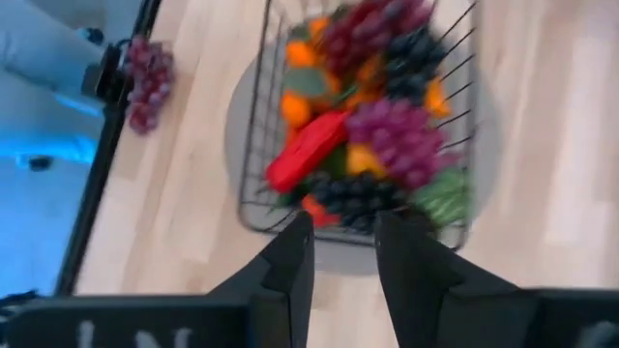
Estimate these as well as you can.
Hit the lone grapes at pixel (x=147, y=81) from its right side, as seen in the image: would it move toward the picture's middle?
no
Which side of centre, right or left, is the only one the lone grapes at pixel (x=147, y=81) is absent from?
right
